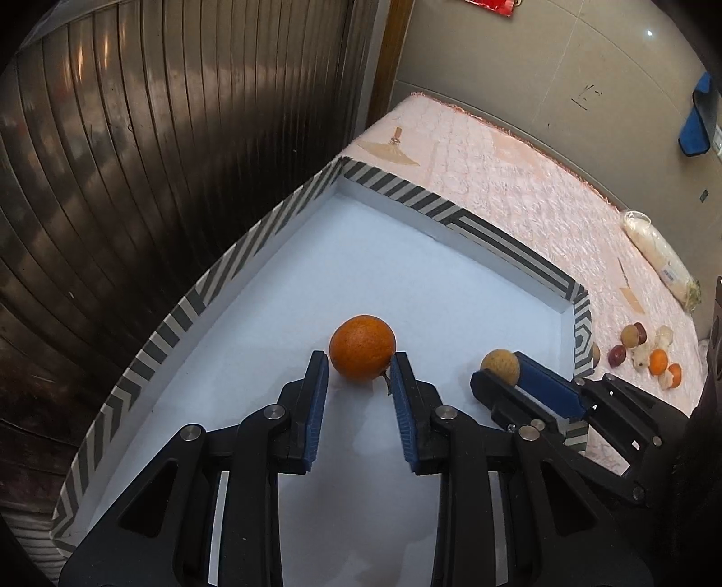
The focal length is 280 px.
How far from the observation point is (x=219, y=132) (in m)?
0.249

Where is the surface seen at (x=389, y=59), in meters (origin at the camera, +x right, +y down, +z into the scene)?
(0.075, -0.552, 0.476)

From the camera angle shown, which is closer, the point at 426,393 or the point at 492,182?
the point at 426,393

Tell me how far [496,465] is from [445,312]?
117 millimetres

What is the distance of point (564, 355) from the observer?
16.3 cm

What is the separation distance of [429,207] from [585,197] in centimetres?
44.3

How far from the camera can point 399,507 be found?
0.351ft

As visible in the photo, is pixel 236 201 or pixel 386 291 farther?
pixel 236 201

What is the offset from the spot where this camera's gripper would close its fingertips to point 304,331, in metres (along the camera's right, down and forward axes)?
(-0.029, -0.015, 0.020)

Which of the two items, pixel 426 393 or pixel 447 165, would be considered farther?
pixel 447 165

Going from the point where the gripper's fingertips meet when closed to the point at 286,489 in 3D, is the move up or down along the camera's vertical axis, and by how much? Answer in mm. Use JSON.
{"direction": "down", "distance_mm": 57}

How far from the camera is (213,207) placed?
1.010 feet

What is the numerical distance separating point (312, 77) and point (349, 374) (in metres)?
0.460

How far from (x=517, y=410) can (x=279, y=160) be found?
44.9 cm

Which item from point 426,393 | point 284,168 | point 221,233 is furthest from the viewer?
point 284,168

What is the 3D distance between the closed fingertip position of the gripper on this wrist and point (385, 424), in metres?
0.034

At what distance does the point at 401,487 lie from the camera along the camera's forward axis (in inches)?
4.45

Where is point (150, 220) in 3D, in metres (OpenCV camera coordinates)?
(-0.207, -0.075, 0.215)

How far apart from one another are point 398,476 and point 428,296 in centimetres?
11.2

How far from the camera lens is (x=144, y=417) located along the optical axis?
103 millimetres

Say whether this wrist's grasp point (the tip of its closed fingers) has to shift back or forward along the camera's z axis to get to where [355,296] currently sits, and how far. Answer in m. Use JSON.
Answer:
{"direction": "forward", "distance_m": 0.038}

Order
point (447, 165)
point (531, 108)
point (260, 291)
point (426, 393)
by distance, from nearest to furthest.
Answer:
point (426, 393) < point (260, 291) < point (447, 165) < point (531, 108)

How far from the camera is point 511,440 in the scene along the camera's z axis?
68 mm

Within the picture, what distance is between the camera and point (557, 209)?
0.301 meters

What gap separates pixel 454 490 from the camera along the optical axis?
0.052 metres

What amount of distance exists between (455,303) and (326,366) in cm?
10.3

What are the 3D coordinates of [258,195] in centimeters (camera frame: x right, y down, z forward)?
(-15.5, -15.5, 39.8)
